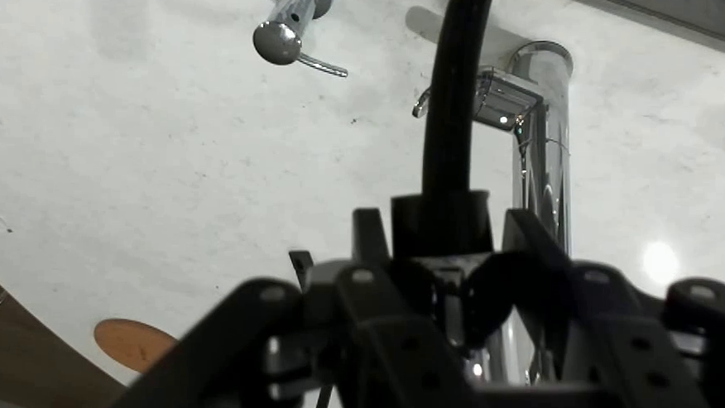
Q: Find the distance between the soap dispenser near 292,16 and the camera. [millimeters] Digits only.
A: 455
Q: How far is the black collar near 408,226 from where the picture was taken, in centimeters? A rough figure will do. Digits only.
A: 16
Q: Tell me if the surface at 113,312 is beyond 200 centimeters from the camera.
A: no
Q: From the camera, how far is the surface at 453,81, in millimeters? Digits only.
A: 179
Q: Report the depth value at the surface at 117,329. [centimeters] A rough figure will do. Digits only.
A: 104
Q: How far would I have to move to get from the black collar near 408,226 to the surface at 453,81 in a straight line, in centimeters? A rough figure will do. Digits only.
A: 5
